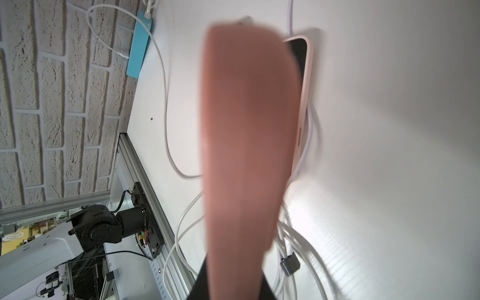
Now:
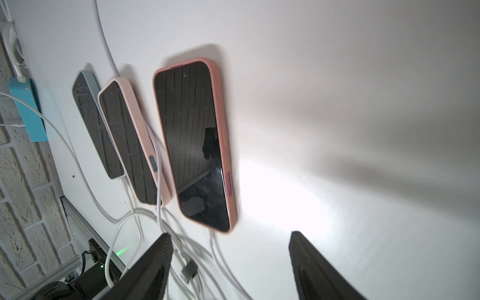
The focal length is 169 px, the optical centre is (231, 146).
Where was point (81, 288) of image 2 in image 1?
[122, 222]
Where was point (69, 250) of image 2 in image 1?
[105, 183]
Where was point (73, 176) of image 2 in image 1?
[151, 119]
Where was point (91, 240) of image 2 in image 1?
[137, 183]
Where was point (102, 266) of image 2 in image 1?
[143, 212]
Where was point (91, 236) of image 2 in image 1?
[138, 179]
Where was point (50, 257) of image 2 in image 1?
[90, 181]
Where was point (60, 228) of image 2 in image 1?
[108, 160]
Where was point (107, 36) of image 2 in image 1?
out of view
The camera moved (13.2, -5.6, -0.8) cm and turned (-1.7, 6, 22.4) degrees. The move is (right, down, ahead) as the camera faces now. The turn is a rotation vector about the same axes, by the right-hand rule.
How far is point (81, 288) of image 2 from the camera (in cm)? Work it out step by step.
Match in image 1: (122, 222)
Lens distortion: small, but non-square pixels can throw off triangulation
Depth ≈ 40.9 cm
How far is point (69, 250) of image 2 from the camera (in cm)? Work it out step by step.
Match in image 1: (105, 183)
Lens distortion: small, but non-square pixels can throw off triangulation
Depth ≈ 67.1 cm
